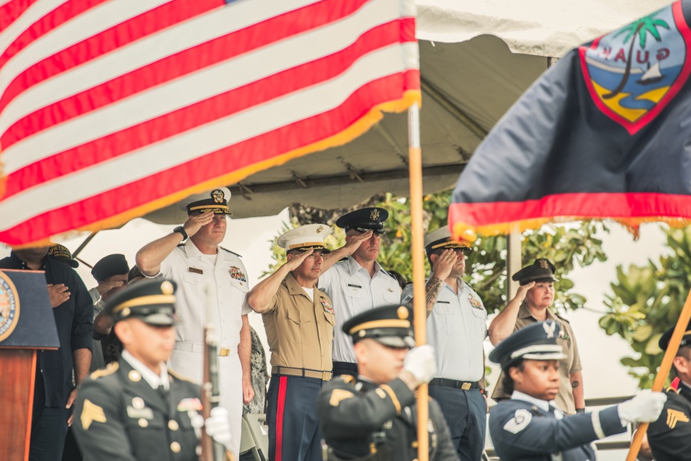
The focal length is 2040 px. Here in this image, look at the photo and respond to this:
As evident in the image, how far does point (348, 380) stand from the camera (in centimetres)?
913

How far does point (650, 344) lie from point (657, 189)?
56.7ft

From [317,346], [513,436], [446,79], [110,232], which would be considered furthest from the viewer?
[110,232]

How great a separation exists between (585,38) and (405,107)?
2.88 m

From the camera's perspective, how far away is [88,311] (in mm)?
13697

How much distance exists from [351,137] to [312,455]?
4.46 m

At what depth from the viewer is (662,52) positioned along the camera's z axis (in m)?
10.3

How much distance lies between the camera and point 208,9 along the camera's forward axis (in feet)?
34.3

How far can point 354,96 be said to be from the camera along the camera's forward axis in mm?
9750

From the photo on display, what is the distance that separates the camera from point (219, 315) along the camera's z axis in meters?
13.0

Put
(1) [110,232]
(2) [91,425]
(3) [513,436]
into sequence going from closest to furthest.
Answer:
(2) [91,425], (3) [513,436], (1) [110,232]

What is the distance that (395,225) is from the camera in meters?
26.0

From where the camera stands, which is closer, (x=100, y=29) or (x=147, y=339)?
(x=147, y=339)

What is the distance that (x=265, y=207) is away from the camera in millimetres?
21251

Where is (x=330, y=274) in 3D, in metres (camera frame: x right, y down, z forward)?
(-0.11, 0.33, 15.24)

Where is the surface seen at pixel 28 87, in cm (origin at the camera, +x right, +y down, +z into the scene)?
(-167, -76, 1074)

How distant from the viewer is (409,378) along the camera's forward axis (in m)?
8.52

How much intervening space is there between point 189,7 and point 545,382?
8.70 ft

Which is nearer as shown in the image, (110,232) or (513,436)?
(513,436)

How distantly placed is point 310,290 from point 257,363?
3468 mm

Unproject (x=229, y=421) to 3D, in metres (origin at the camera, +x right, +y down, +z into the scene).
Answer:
(-0.73, 1.20, 12.78)

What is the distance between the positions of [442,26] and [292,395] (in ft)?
11.3

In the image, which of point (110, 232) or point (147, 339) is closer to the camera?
point (147, 339)
